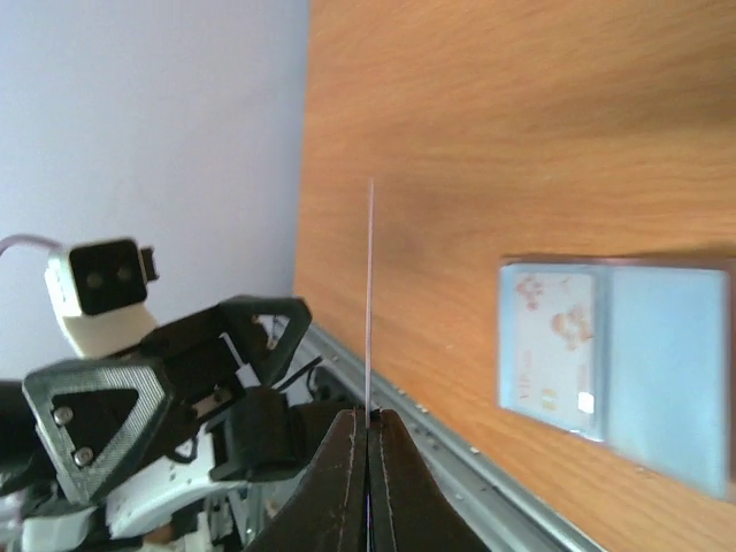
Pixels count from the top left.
Question: Pixel (547, 117) is how far from the camera, in meters? Answer in JSON.
Answer: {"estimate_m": 0.275}

Question: Please estimate how far pixel (501, 43) lies from pixel (469, 327). Use meters. Answer in JSON.
Answer: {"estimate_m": 0.201}

Question: distance from camera to pixel (469, 327), in meters? Answer in JSON.
Answer: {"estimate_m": 0.341}

Question: Quick one: depth of pixel (97, 519), in meters? Answer in JSON.
Answer: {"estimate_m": 0.468}

Question: Could you check if pixel (501, 43) is closer to the camera than 0.4 m? Answer in JSON.
Answer: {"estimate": true}

Question: How far is pixel (363, 148) from me, looking through this camera, in meters? Answer in JSON.
Answer: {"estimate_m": 0.487}

Question: Find the depth of pixel (396, 138). Use meters. Answer in JSON.
Answer: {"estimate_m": 0.429}

